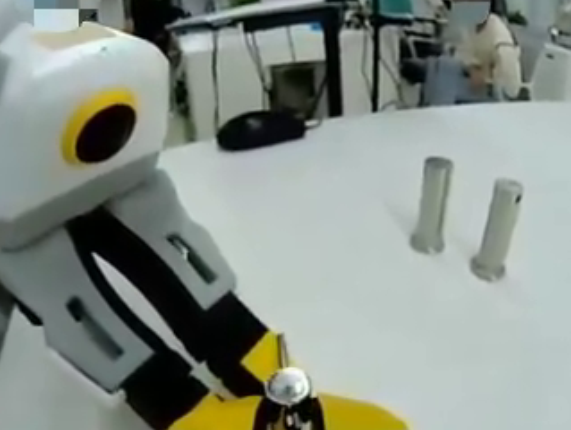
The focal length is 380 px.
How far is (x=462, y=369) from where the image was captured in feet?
0.553

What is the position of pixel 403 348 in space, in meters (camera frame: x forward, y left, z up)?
(0.186, -0.063, -0.070)

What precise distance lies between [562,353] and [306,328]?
15.2cm

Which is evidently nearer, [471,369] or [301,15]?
[471,369]

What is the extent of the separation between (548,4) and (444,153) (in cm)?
528.2

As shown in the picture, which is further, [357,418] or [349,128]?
[349,128]

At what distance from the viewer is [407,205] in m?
0.313

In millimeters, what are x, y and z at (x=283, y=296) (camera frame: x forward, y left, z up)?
(229, 1, -50)

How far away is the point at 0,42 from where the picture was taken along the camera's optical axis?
0.081 metres

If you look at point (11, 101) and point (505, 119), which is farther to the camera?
point (505, 119)

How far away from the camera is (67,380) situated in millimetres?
173

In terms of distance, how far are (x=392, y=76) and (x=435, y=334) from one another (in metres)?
2.067

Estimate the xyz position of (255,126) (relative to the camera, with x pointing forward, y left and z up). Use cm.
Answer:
(44.9, 3.6, 10.7)

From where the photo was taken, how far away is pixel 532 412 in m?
0.137

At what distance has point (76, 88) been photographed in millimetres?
88

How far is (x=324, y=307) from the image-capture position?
0.218 meters

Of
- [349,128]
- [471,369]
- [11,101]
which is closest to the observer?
[11,101]

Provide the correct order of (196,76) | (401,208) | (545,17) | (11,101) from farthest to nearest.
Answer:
1. (545,17)
2. (196,76)
3. (401,208)
4. (11,101)

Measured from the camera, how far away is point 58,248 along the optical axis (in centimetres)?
11.8

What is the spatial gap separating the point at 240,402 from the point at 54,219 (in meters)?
0.088

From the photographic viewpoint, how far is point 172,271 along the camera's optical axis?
0.142 m

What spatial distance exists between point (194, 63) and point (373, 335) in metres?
1.945

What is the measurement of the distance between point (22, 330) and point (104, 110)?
7.83 inches
